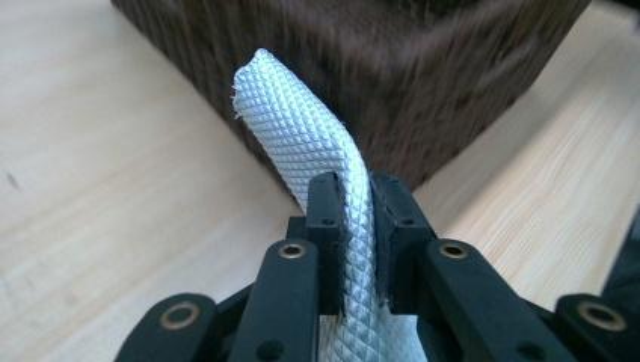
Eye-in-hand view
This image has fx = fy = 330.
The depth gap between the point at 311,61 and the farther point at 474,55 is 0.8 inches.
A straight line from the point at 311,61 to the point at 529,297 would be 6.9 inches long.
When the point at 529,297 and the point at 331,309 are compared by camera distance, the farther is the point at 529,297.
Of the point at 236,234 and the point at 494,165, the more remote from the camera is the point at 494,165.
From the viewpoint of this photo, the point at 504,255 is 7.8 inches away.
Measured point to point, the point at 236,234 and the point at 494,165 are 7.5 inches apart.
